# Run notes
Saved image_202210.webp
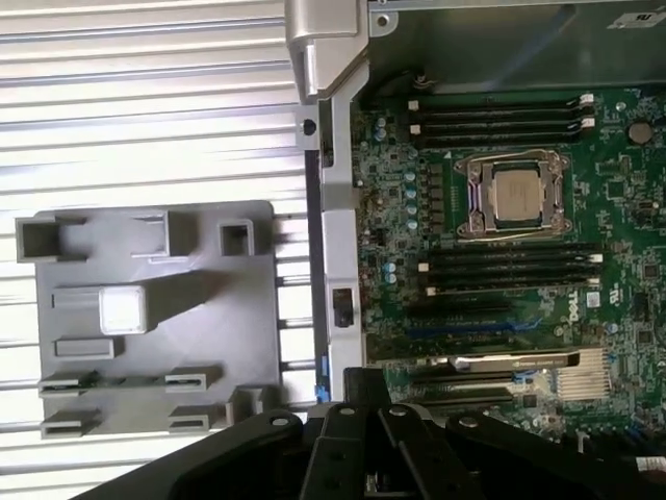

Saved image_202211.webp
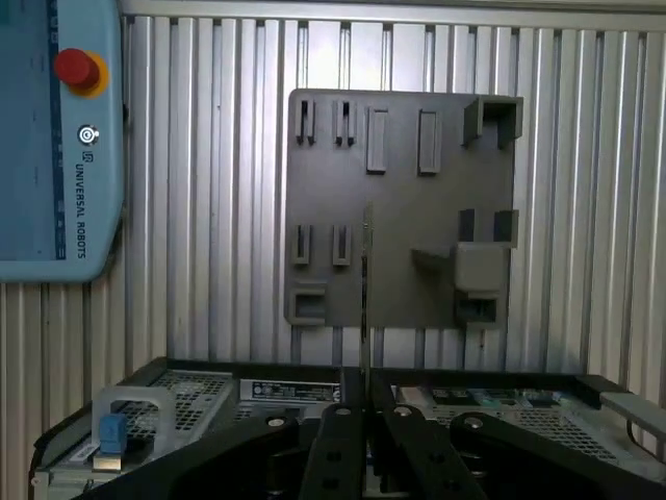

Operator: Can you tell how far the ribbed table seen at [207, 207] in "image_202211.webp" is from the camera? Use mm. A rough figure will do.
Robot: About 381 millimetres from the camera.
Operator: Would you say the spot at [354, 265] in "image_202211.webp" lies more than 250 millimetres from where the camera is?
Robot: yes
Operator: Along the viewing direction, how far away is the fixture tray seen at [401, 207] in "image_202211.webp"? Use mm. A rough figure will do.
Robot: 377 millimetres from the camera.
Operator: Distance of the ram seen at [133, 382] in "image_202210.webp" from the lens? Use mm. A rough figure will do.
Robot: 366 millimetres from the camera.
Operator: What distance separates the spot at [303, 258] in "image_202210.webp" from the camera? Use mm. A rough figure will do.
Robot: The depth is 379 millimetres.
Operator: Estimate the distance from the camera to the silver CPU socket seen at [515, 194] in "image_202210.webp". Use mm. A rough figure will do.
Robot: Depth: 351 millimetres.
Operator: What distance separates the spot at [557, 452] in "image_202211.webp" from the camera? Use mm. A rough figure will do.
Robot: The spot at [557, 452] in "image_202211.webp" sits about 87 millimetres away.
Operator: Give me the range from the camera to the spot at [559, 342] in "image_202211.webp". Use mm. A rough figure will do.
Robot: Looks like 390 millimetres.
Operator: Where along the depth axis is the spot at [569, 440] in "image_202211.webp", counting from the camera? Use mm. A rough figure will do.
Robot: 281 millimetres.
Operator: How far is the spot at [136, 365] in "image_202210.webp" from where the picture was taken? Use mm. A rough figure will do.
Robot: Around 372 millimetres.
